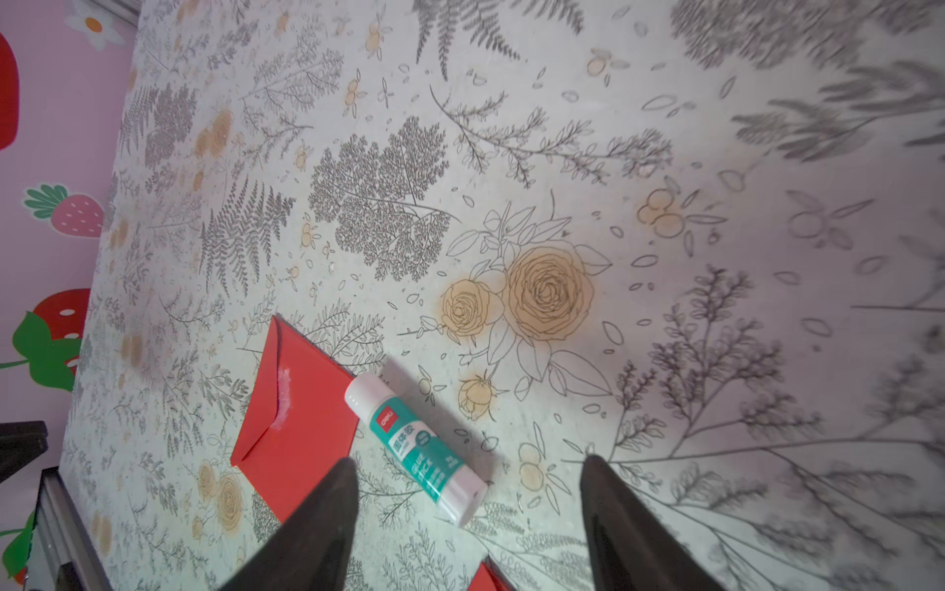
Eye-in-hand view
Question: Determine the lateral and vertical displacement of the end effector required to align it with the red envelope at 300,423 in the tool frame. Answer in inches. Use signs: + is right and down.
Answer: -4, 3

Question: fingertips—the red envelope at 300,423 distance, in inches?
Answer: 7

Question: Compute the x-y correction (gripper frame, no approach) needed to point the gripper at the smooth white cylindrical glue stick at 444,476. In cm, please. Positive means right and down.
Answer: -1, 4

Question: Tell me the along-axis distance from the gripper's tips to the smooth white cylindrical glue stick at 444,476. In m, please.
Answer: 0.03

